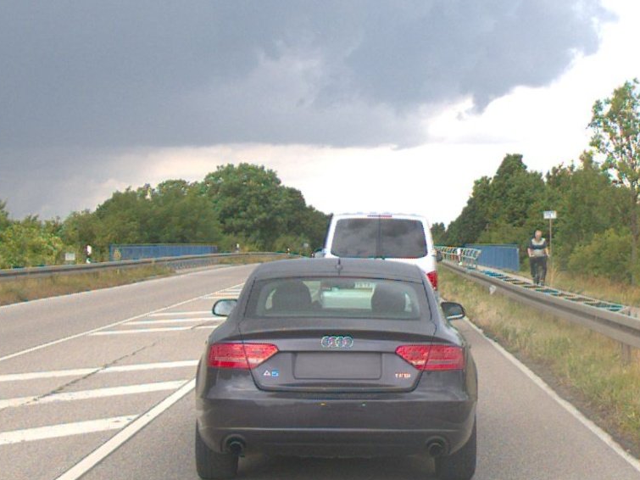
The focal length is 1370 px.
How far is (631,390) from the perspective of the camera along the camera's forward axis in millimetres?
12136

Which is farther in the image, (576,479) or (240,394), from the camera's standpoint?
(576,479)

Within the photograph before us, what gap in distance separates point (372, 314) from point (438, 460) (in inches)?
60.7

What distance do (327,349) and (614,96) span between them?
36.7 m

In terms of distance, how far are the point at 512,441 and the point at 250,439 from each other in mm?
3290

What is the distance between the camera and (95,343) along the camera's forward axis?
2093 cm

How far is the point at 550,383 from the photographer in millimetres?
15321

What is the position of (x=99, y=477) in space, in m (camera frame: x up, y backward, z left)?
(-1.51, -9.21, 1.46)

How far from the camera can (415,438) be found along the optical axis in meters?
7.99

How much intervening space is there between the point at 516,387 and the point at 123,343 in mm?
7962

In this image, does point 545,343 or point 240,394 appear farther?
point 545,343

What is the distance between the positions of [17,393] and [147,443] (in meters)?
3.93

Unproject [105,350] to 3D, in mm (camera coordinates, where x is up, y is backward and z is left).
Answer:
(-1501, -19731, 3047)

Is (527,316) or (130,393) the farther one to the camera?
(527,316)

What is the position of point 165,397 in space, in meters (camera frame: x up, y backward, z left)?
(-1.50, -13.82, 1.53)

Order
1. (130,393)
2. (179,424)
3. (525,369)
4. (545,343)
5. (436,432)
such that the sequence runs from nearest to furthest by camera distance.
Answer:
(436,432) < (179,424) < (130,393) < (525,369) < (545,343)

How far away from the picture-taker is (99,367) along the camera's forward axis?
55.5 feet

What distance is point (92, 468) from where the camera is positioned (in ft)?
30.8

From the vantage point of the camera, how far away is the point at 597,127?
42.8 m

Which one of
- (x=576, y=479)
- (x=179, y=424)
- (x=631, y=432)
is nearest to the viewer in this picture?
(x=576, y=479)

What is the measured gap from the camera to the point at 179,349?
20018 mm

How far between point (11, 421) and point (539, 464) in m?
4.76

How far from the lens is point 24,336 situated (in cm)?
2291
